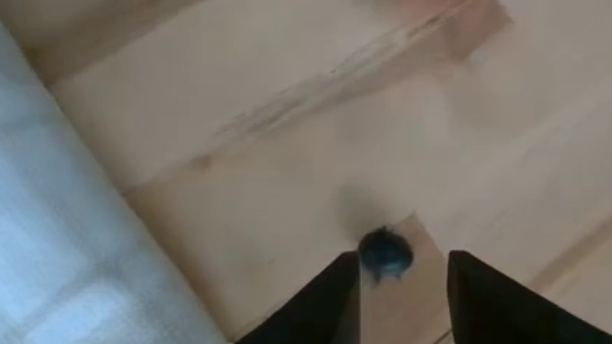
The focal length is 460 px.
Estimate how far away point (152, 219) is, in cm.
12.8
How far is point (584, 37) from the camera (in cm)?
15.0
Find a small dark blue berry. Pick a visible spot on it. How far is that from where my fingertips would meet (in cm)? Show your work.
Where the fingertips would meet: pixel (411, 269), depth: about 10.9 cm
Small dark blue berry: pixel (386, 254), depth: about 12.7 cm
Forward = object depth - fingertip depth = 12.7 - 10.9 = 1.8 cm
Right of the fingertips: about -0.5 cm
Down from the fingertips: about -0.1 cm
Distance = sqrt(forward^2 + right^2 + down^2) = sqrt(1.8^2 + (-0.5)^2 + (-0.1)^2) = 1.9 cm
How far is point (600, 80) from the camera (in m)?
0.150
